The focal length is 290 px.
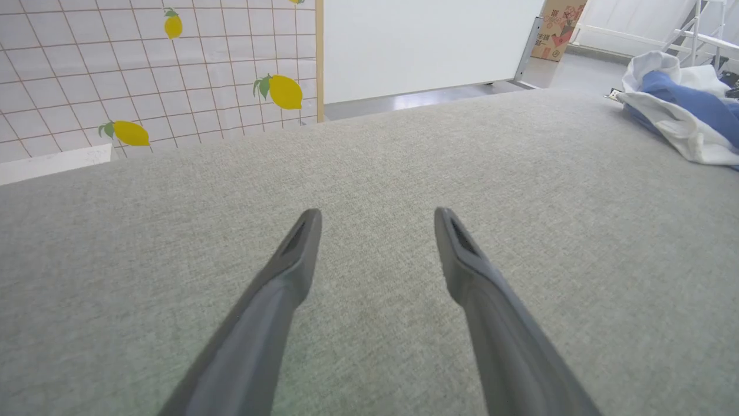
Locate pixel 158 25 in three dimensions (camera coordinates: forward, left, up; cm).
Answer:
(49.2, 38.4, 33.2)

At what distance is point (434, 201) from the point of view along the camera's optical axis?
0.569ft

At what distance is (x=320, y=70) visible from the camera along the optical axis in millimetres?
708

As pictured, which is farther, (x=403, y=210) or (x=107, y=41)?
(x=107, y=41)

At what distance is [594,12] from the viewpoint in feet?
8.321

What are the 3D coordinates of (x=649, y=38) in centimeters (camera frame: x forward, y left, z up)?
(249.3, -260.7, 157.6)

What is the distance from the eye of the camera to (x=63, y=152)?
0.529 m

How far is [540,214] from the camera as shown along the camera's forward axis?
17.4 centimetres

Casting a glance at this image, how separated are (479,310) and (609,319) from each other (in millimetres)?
97

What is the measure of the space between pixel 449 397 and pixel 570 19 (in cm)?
284.4

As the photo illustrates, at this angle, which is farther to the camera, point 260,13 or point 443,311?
point 260,13

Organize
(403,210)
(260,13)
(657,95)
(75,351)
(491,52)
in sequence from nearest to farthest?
(75,351) → (403,210) → (657,95) → (260,13) → (491,52)

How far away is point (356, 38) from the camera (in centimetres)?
87.5

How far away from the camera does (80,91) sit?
1.603 feet

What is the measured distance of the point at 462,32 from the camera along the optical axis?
1.076 metres

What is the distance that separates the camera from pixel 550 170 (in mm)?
217

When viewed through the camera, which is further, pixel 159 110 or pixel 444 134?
pixel 159 110

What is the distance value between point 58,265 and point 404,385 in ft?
0.501

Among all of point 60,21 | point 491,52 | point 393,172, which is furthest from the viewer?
point 491,52

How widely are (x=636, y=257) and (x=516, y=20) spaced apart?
4.639ft

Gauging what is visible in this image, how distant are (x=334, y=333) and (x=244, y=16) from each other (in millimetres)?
665

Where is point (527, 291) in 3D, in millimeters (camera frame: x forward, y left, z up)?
(130, -71, -38)

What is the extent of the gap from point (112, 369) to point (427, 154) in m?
0.205
